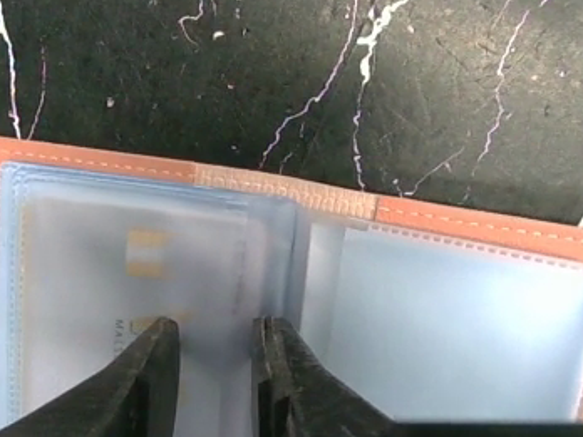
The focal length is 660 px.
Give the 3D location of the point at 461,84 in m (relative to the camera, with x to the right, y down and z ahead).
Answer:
(0.036, -0.028, 0.144)

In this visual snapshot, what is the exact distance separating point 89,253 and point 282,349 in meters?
0.06

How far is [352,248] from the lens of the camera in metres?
0.15

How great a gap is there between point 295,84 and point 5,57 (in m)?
0.07

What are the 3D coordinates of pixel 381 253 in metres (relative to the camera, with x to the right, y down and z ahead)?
(0.020, 0.008, 0.150)

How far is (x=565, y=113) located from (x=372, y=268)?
0.171 feet

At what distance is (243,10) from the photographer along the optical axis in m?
0.14

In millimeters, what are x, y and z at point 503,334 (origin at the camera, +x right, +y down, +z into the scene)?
(48, 26, 151)

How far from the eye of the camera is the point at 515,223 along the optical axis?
0.484 ft

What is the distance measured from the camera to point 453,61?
0.470 feet

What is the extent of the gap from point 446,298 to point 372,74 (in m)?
0.05

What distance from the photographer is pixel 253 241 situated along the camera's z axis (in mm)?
152

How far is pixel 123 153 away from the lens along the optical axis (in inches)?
6.01

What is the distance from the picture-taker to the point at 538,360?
152 millimetres

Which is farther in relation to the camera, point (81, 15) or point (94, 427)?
point (81, 15)

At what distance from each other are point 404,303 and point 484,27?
2.42 inches

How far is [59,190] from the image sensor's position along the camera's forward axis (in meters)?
0.15

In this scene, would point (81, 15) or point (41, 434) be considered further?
point (81, 15)

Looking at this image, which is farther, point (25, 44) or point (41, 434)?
point (25, 44)

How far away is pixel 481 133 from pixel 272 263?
0.177 feet

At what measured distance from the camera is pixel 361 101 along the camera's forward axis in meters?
0.15
